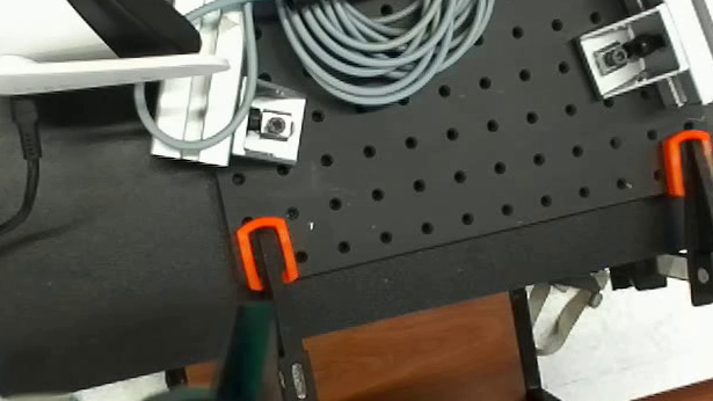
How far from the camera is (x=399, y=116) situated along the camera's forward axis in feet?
1.64

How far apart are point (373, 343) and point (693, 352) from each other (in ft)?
1.89

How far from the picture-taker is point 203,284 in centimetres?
49.2

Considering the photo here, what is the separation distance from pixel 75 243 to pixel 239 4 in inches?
6.35

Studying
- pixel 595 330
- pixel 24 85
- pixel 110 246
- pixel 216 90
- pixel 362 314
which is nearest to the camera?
pixel 24 85

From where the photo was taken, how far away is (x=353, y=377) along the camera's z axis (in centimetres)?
125.7

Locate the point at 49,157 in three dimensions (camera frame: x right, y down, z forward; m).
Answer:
(-0.168, -0.023, 0.469)

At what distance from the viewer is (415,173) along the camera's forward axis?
50.5 centimetres

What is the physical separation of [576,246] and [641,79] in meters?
0.11

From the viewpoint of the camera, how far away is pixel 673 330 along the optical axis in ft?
4.65

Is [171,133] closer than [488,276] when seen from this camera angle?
Yes

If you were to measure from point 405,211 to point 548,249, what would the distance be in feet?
0.34

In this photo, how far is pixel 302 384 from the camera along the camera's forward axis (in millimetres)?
479

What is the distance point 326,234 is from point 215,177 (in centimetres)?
7.2

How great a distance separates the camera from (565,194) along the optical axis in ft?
1.73

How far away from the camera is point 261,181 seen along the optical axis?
1.596 feet

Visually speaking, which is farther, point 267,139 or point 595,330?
point 595,330

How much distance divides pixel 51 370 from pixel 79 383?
0.02 metres

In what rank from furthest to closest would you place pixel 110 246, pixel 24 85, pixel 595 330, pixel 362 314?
1. pixel 595 330
2. pixel 362 314
3. pixel 110 246
4. pixel 24 85

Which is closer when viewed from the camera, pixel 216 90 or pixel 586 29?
pixel 216 90

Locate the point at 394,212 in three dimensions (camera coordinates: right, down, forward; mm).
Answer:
(23, 7, 504)

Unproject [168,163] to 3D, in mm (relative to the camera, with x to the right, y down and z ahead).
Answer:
(-106, -20, 481)

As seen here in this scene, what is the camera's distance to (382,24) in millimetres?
488
